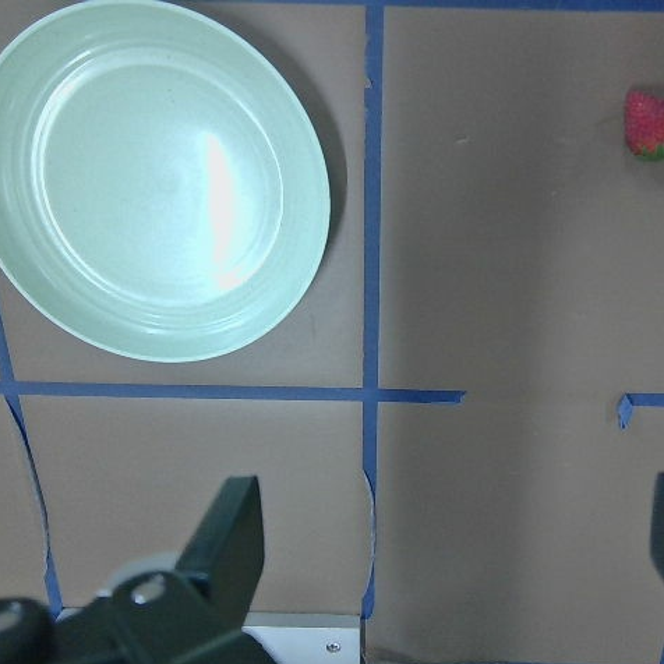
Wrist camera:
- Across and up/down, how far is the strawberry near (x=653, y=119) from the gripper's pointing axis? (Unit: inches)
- The alignment correction needed for the strawberry near (x=653, y=119) in gripper coordinates is 4.5 in to the right and 4.4 in up.
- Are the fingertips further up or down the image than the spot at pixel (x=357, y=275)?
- In the image, the fingertips appear further down.
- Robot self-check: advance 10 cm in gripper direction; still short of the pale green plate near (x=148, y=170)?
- Yes
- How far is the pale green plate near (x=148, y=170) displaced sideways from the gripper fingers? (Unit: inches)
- For the pale green plate near (x=148, y=170): 6.5 in to the left.
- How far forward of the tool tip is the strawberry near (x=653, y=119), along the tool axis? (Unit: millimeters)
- It's 217 mm.
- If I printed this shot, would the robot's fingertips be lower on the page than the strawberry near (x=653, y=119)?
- Yes.
